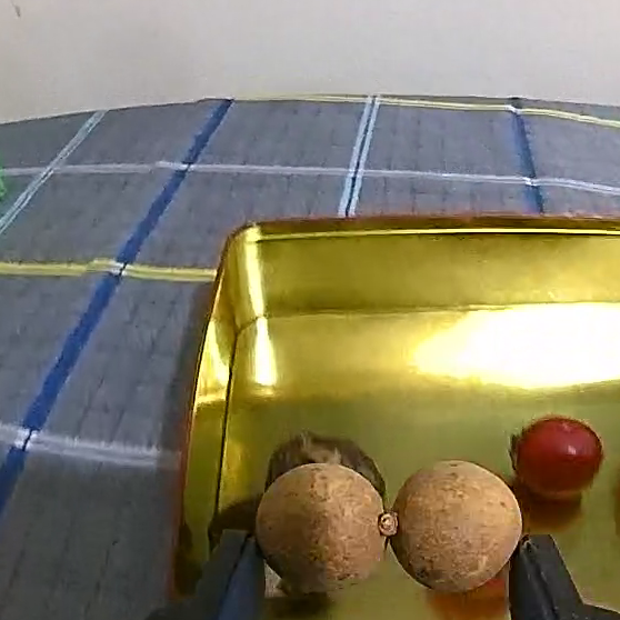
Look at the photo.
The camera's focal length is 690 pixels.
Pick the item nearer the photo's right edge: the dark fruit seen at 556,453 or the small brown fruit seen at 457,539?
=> The dark fruit
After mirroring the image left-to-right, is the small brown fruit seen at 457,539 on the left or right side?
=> Left
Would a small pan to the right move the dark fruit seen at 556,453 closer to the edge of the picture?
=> No
